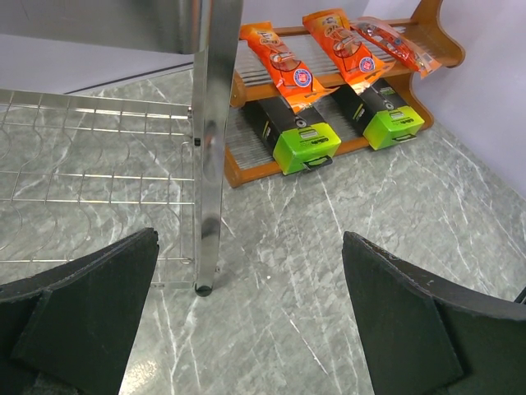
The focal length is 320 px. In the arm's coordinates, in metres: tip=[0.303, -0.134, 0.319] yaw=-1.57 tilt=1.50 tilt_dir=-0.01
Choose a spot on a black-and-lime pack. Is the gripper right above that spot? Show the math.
Black-and-lime pack: at (300, 140)
Going straight down, the gripper lands at: (206, 353)
Error right in the image ≈ 0.109 m
Error up in the image ≈ 0.306 m
Image right, in the arm's axes = (cos(yaw), sin(yaw)) = (cos(-1.57), sin(-1.57)) = (0.001, -1.000)
Image up, in the arm's axes = (-sin(yaw), cos(yaw)) = (1.000, 0.001)
Move = error right × image right + error up × image up = 0.109 × (0.001, -1.000) + 0.306 × (1.000, 0.001) = (0.306, -0.109) m
New position = tip + move = (0.303, -0.134) + (0.306, -0.109) = (0.609, -0.243) m
Length of the move = √(0.306² + (-0.109)²) = 0.325 m
Lined up (within 0.02 m)? 0.325 ≥ 0.02, so no
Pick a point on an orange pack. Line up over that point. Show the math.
Orange pack: at (297, 84)
Going straight down, the gripper lands at: (206, 353)
Error right in the image ≈ 0.072 m
Error up in the image ≈ 0.297 m
Image right, in the arm's axes = (cos(yaw), sin(yaw)) = (cos(-1.57), sin(-1.57)) = (0.001, -1.000)
Image up, in the arm's axes = (-sin(yaw), cos(yaw)) = (1.000, 0.001)
Move = error right × image right + error up × image up = 0.072 × (0.001, -1.000) + 0.297 × (1.000, 0.001) = (0.297, -0.072) m
New position = tip + move = (0.303, -0.134) + (0.297, -0.072) = (0.600, -0.206) m
Length of the move = √(0.297² + (-0.072)²) = 0.306 m
Lined up to begin with (within 0.02 m)? 0.306 ≥ 0.02, so no
